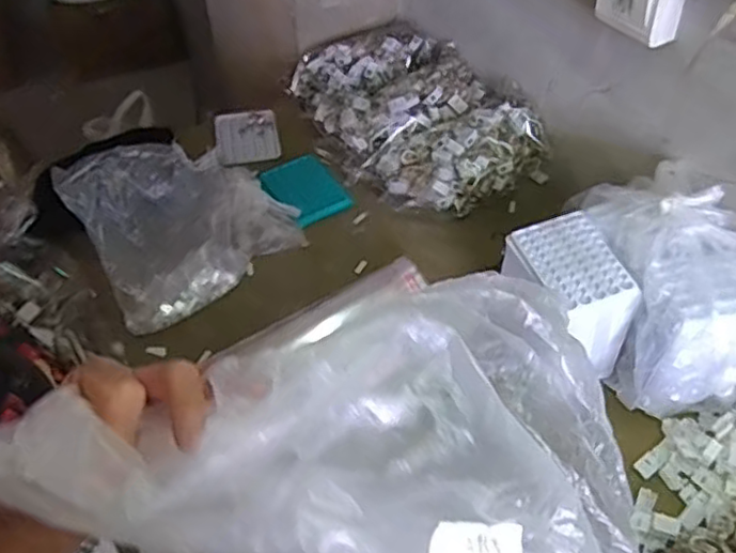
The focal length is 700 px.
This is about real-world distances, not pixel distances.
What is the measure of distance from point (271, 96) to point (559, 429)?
100.5cm

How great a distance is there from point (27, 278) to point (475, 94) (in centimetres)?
65.9

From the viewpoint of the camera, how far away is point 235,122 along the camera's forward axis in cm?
115.0

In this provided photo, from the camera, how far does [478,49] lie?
3.573ft

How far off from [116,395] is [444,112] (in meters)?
0.758

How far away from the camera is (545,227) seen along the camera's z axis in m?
0.742

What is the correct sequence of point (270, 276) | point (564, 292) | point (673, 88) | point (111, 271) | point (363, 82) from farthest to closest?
1. point (363, 82)
2. point (270, 276)
3. point (111, 271)
4. point (673, 88)
5. point (564, 292)

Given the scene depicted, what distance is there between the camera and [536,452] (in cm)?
37.7

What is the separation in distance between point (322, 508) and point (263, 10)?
3.423ft

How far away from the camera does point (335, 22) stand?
1.165m

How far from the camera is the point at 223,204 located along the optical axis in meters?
0.906

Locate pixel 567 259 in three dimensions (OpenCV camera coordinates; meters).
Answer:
(0.206, -0.018, 0.707)

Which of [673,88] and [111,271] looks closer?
[673,88]

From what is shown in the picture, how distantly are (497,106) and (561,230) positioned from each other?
31.7cm

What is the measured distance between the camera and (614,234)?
72.2 cm

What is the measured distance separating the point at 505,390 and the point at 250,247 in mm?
571

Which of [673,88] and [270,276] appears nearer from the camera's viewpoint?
[673,88]

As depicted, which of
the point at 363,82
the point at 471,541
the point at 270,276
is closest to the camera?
the point at 471,541

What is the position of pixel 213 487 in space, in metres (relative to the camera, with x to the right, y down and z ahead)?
(-0.066, 0.091, 0.320)

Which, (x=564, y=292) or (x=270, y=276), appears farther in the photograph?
(x=270, y=276)

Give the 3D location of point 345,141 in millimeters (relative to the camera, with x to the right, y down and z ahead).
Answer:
(-31, -198, 1038)

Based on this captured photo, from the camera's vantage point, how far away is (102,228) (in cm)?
82.7

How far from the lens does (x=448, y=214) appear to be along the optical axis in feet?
3.212
